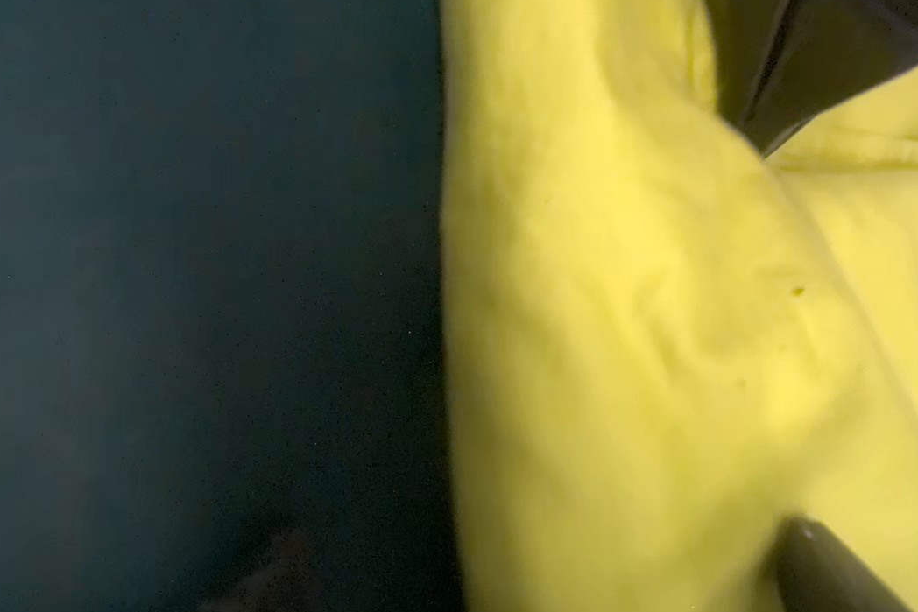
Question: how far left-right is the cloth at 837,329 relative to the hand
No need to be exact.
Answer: 6 cm right

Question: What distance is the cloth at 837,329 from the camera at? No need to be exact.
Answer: About 11 cm

